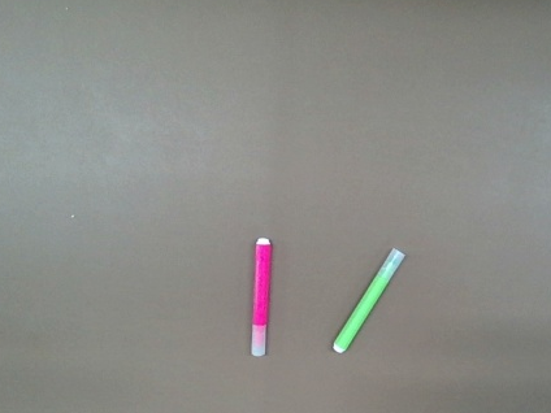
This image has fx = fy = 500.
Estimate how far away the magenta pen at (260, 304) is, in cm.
56.8
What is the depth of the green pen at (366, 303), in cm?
55.9
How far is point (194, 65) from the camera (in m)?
0.541
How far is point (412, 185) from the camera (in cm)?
55.2
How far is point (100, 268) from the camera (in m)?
0.572
